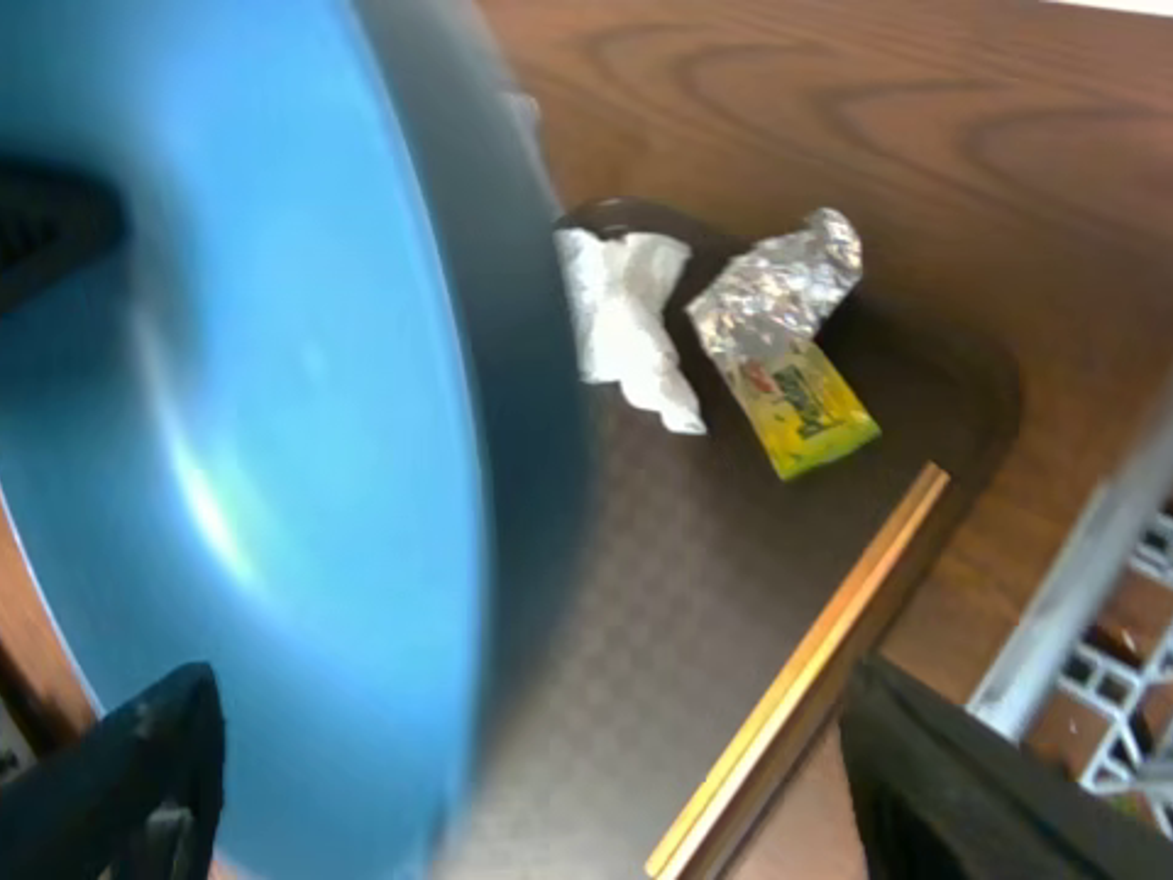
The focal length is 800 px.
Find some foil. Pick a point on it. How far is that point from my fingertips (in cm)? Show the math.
Where the fingertips would meet: at (540, 727), depth ≈ 9.5 cm
Foil: at (758, 314), depth ≈ 43.6 cm
Ahead = object depth - fingertip depth = 43.6 - 9.5 = 34.1 cm
Right of the fingertips ≈ 11.9 cm
Down from the fingertips ≈ -10.2 cm
Total distance = √(ahead² + right² + down²) = √(34.1² + 11.9² + (-10.2)²) = 37.5 cm
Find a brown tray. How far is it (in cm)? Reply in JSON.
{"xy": [722, 551], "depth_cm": 41.6}
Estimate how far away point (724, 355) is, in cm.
44.4
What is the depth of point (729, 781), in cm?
36.9
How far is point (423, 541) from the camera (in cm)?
15.5
